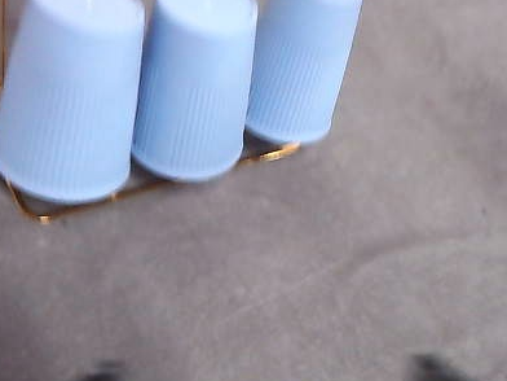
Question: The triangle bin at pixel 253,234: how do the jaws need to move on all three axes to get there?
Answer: not in the image

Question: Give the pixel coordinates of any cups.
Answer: 193,70

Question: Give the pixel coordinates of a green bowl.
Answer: not in the image

